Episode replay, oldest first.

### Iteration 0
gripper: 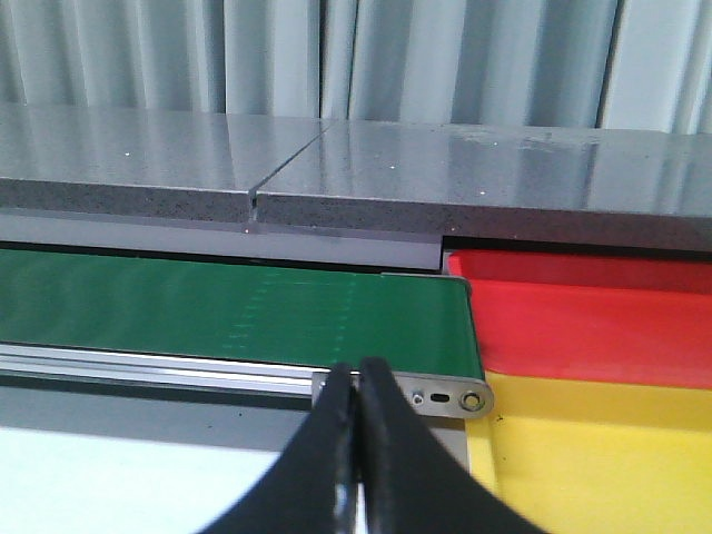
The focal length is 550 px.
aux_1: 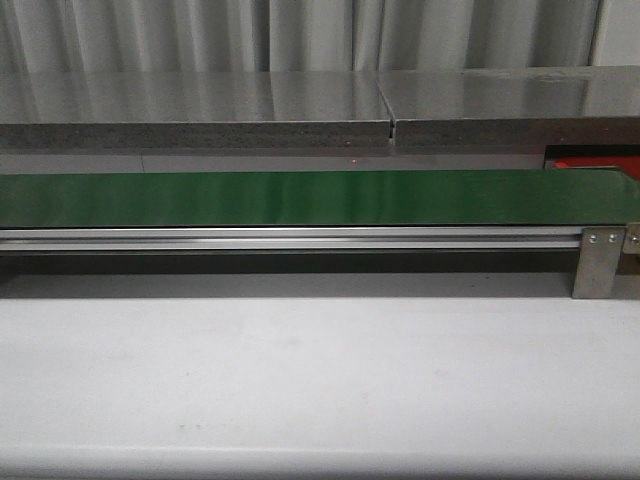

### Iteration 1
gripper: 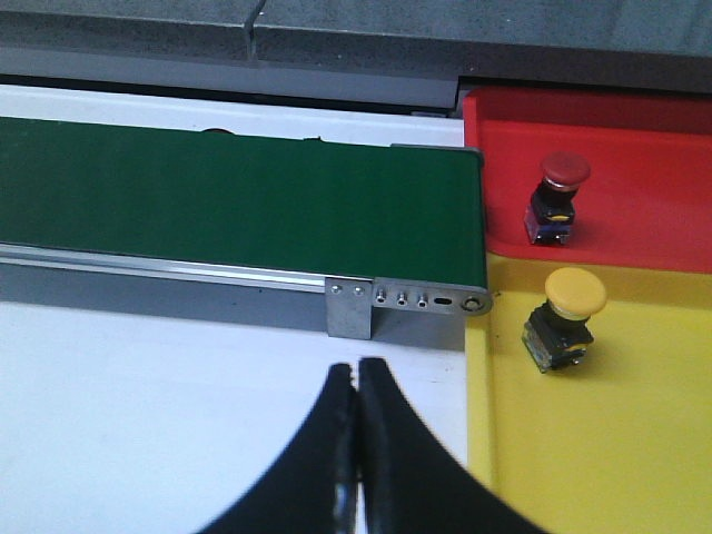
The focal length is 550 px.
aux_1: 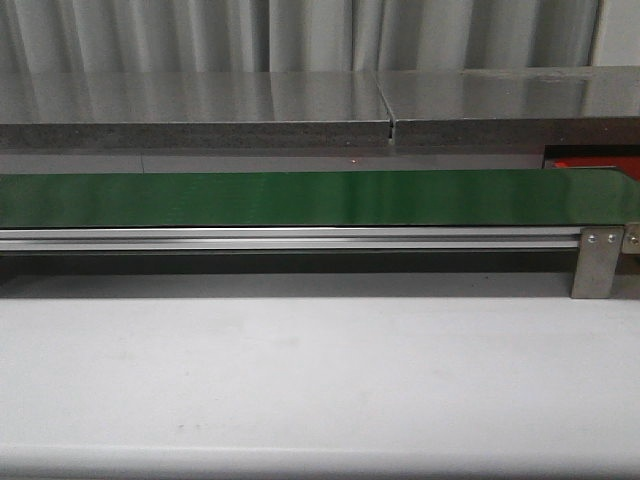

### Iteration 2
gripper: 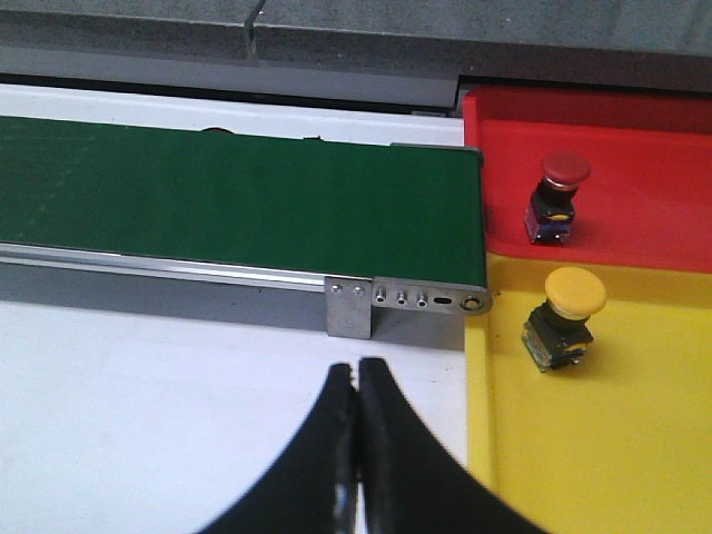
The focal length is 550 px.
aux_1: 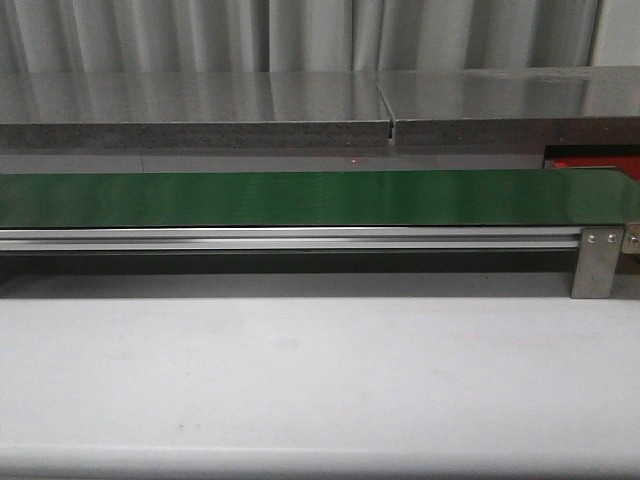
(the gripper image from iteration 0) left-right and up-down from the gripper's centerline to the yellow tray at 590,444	Right: 16.1cm, then down: 18.8cm.
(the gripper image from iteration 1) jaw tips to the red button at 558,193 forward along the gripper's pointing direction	33.3cm.
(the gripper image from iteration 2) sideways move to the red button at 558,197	Right: 16.1cm.
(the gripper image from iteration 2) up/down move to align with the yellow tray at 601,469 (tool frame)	Down: 17.8cm.
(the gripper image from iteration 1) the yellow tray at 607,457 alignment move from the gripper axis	Right: 15.9cm, then down: 17.5cm.
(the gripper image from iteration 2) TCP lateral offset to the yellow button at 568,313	Right: 13.1cm.
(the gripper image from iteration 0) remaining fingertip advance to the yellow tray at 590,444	21.7cm.
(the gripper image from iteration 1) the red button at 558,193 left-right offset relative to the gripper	Right: 16.0cm.
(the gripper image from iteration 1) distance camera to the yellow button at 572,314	34.5cm.
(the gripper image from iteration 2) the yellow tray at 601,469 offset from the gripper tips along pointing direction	18.2cm.
